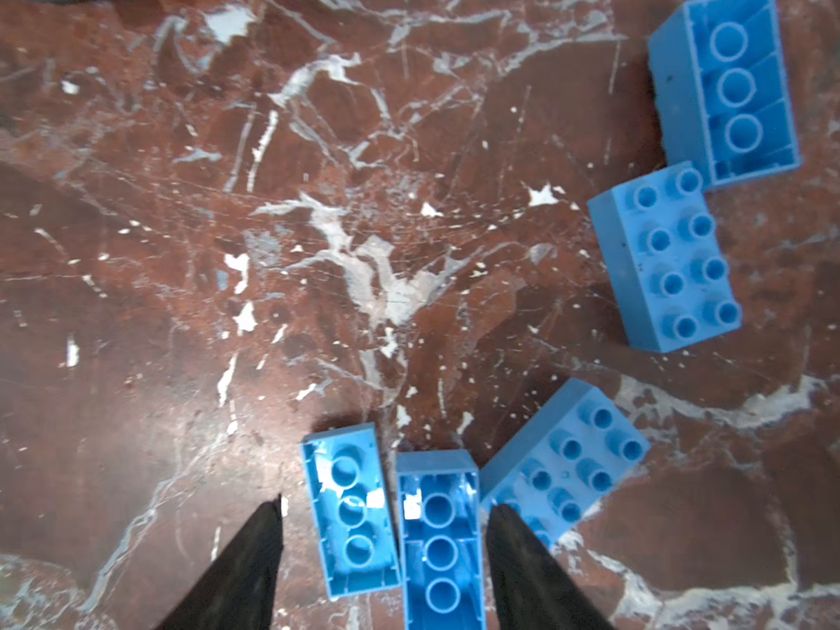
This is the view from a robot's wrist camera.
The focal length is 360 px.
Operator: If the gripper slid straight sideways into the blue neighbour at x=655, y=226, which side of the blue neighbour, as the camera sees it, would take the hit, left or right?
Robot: Left.
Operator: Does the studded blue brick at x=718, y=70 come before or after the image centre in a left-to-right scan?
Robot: After.
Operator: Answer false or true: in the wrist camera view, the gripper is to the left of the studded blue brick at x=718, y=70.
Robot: True.
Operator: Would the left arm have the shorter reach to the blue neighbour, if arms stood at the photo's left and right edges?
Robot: No.
